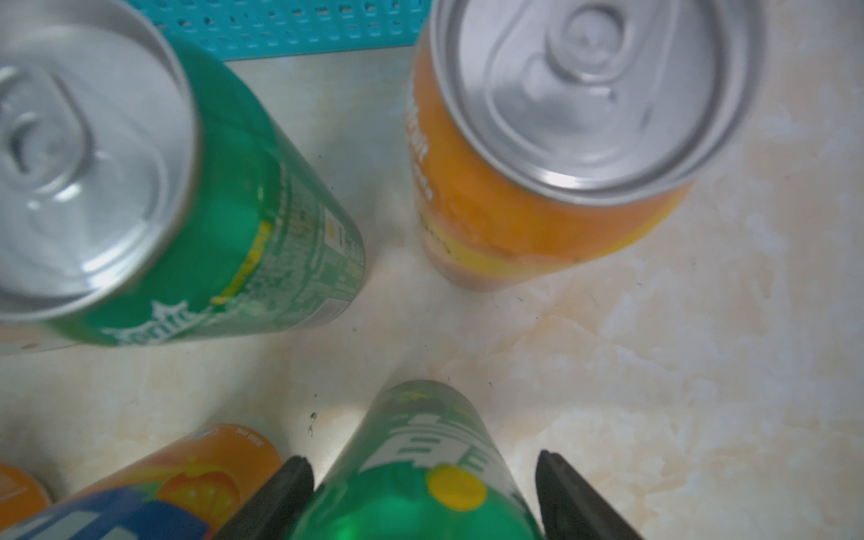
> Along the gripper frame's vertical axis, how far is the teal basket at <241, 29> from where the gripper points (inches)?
Up 4.9 inches.
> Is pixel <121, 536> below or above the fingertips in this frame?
Below.
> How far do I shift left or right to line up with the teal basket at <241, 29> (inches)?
Left 3.4 inches.
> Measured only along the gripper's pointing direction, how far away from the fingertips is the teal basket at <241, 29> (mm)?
113 millimeters.
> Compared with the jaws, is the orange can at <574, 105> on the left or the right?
Right.
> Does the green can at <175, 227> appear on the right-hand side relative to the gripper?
Nope.
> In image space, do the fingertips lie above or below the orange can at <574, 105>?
Below.
